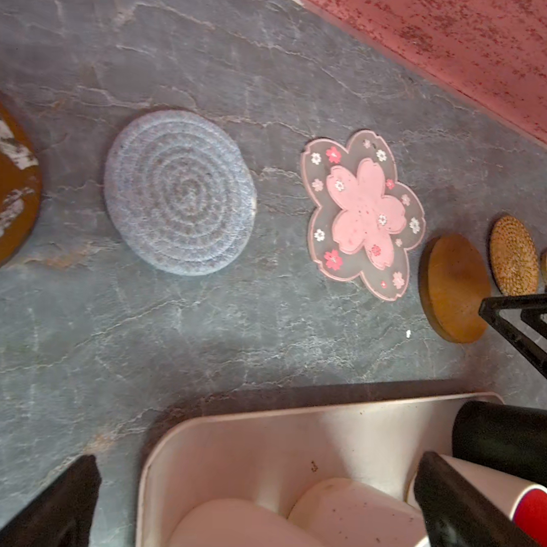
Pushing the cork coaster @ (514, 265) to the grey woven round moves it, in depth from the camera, closer
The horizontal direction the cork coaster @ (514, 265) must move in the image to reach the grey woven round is left.
